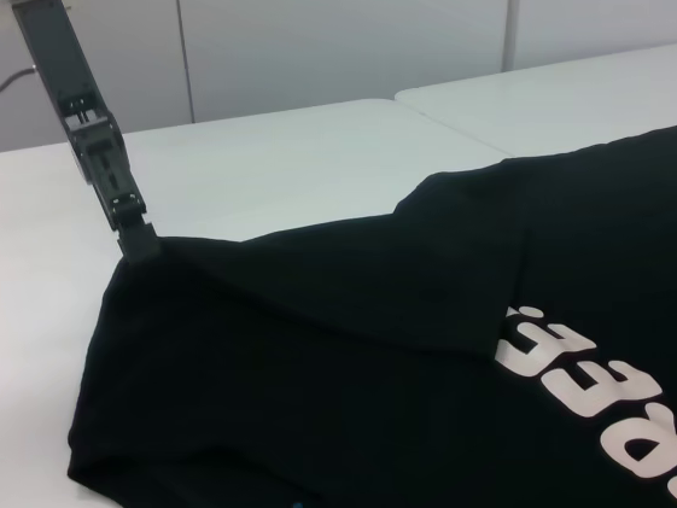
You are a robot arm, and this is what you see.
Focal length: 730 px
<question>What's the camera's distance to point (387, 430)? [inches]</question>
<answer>Roughly 13.0 in.</answer>
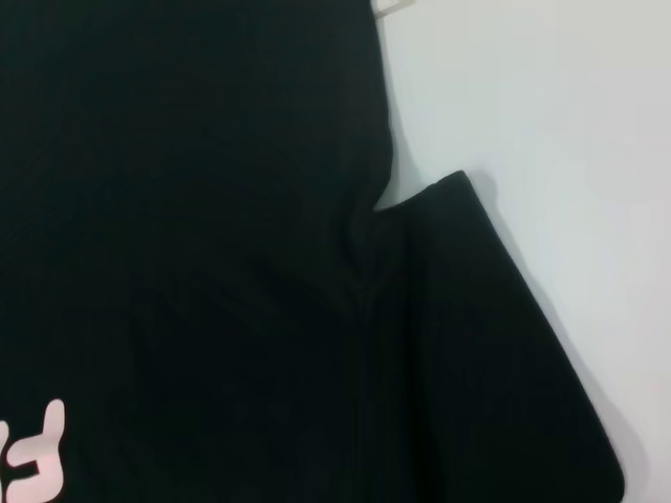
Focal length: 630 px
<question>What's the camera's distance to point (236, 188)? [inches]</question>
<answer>Roughly 12.1 in.</answer>
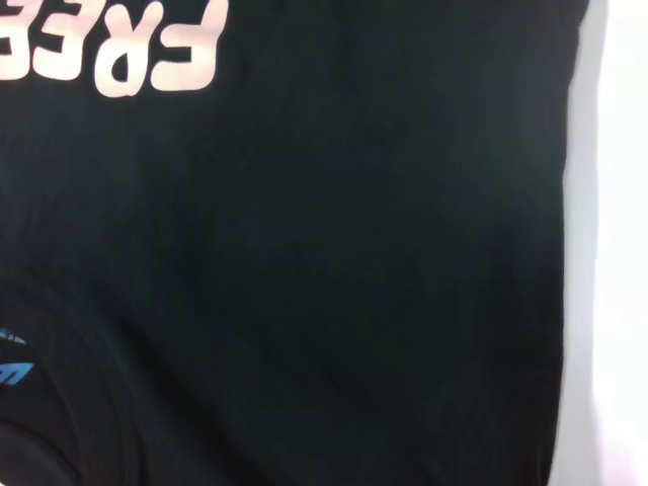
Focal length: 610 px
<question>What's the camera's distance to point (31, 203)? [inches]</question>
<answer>Roughly 12.0 in.</answer>
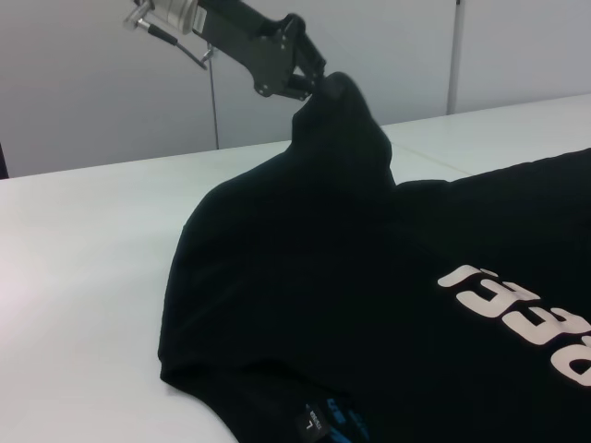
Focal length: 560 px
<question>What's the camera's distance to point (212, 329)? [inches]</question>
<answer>Roughly 14.3 in.</answer>
